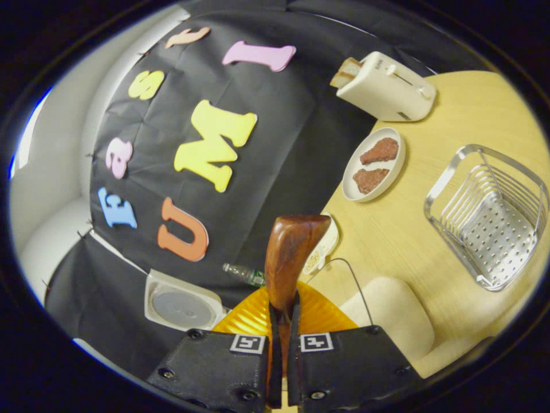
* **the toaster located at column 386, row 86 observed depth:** 21.3 centimetres
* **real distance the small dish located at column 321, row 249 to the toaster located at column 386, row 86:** 44.8 centimetres
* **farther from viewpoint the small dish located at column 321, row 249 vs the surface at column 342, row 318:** the small dish located at column 321, row 249
